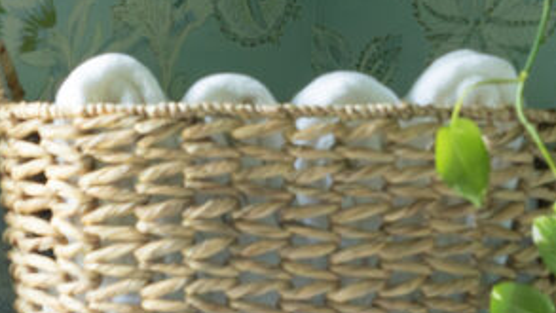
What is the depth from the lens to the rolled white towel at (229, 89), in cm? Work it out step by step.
Edges: (181, 103), (278, 104)
True size across the line of sight ≈ 7.2 cm
Apparent size = √((278 − 181)² + (104 − 103)²) = 97 px
Focal length ≈ 1910 px
Distance = focal length × true size / apparent size = 1910 × 7.2 / 97 = 141.8 cm
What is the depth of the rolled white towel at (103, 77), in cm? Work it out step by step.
Edges: (55, 101), (166, 95)
True size across the line of sight ≈ 8.4 cm
Apparent size = √((166 − 55)² + (101 − 95)²) = 111 px
Distance = focal length × true size / apparent size = 1910 × 8.4 / 111 = 144.5 cm
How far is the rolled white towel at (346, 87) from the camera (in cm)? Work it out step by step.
Edges: (294, 99), (397, 95)
True size across the line of sight ≈ 7.7 cm
Apparent size = √((397 − 294)² + (99 − 95)²) = 103 px
Distance = focal length × true size / apparent size = 1910 × 7.7 / 103 = 142.8 cm
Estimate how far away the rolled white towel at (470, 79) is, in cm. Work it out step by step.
Edges: (410, 89), (518, 86)
True size across the line of sight ≈ 8.0 cm
Apparent size = √((518 − 410)² + (89 − 86)²) = 108 px
Distance = focal length × true size / apparent size = 1910 × 8.0 / 108 = 141.5 cm
